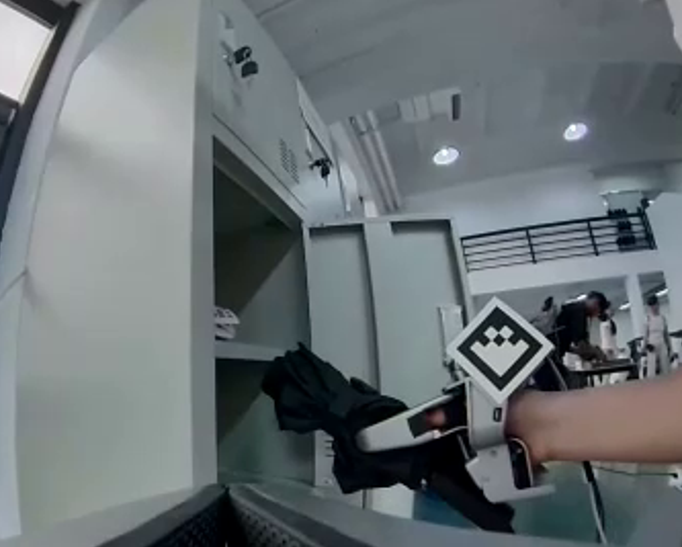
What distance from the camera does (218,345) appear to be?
31.0cm

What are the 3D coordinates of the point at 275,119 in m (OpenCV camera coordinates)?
(-0.094, -0.260, 0.505)

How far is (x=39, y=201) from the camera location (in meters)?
0.385

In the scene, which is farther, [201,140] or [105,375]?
[201,140]

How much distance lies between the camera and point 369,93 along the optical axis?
5.840 ft

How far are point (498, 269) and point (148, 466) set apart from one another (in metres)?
6.582

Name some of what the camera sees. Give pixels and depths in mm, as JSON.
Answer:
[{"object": "umbrella", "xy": [314, 400], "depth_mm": 313}]

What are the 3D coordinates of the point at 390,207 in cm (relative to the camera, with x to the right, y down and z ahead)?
(105.2, -137.9, 696.4)

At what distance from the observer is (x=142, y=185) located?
27.2cm

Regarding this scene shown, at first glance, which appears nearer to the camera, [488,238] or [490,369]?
[490,369]

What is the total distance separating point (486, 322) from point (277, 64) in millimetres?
625

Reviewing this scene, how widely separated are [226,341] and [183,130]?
233 mm

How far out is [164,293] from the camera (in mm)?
224

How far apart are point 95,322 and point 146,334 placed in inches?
3.56

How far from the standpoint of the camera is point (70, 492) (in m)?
0.195

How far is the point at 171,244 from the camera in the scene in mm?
236

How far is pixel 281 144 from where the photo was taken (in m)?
0.506

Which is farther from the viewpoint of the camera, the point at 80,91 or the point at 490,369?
the point at 80,91
